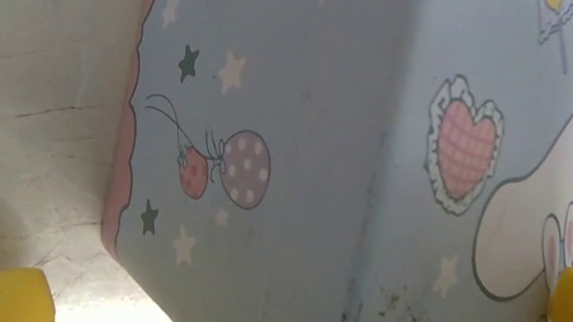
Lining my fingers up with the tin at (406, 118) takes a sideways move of 0.011 meters right.
